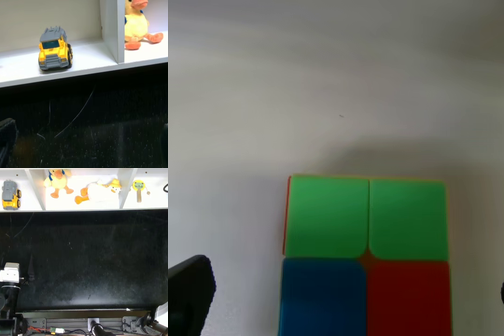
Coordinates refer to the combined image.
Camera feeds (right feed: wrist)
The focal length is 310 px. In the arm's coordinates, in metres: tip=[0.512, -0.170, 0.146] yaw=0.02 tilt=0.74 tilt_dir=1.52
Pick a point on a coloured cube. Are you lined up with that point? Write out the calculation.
Coloured cube: at (362, 224)
Spot straight below the gripper: (359, 264)
Error right in the picture ≈ 0.000 m
Error up in the picture ≈ 0.012 m
Picture right, in the arm's axes = (cos(yaw), sin(yaw)) = (cos(0.02), sin(0.02)) = (1.000, 0.020)
Picture up, in the arm's axes = (-sin(yaw), cos(yaw)) = (-0.020, 1.000)
Move = error right * picture right + error up * picture up = 0.000 * (1.000, 0.020) + 0.012 * (-0.020, 1.000) = (0.000, 0.012) m
New position = tip + move = (0.512, -0.170) + (0.000, 0.012) = (0.512, -0.158) m
Length of the move = sqrt(0.000^2 + 0.012^2) = 0.012 m
Lined up (within 0.02 m)? 0.012 < 0.02, so yes
